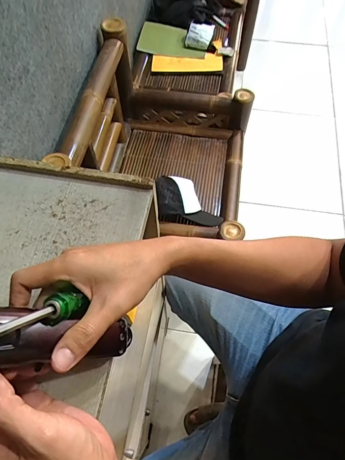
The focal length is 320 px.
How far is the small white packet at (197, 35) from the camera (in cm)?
140.3
